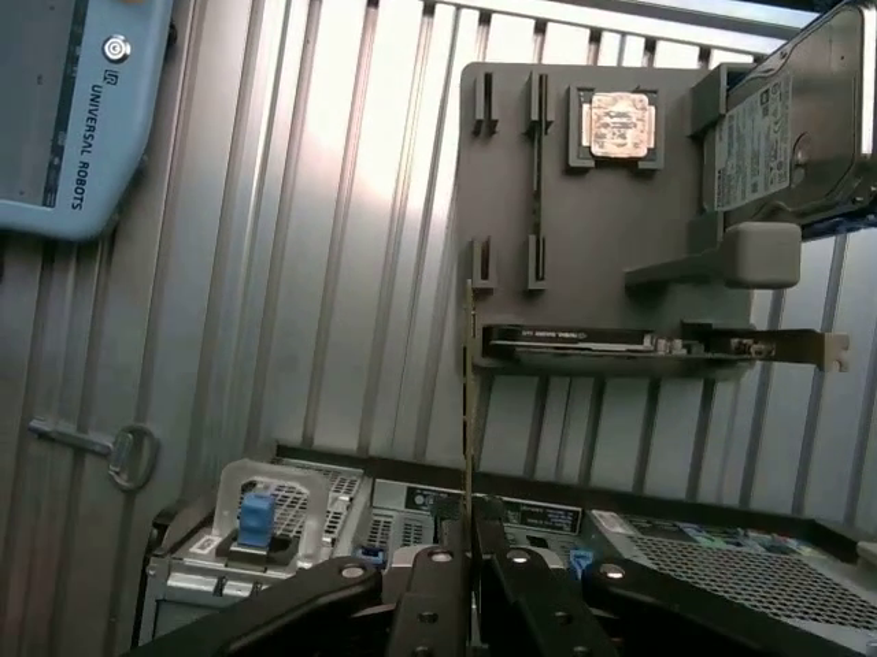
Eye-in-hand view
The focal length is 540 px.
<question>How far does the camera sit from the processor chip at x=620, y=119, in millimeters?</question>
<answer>approximately 361 mm</answer>
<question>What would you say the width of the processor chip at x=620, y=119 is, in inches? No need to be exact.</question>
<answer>approximately 2 in</answer>
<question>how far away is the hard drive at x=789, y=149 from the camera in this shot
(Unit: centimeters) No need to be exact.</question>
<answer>approximately 28 cm</answer>
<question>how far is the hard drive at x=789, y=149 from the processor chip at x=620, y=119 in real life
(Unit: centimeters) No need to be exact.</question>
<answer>approximately 11 cm</answer>
